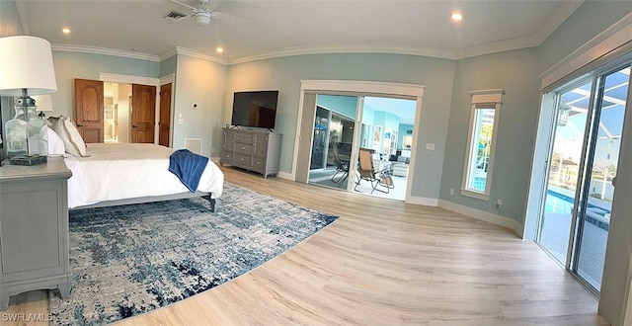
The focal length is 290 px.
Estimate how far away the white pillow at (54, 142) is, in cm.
272.9
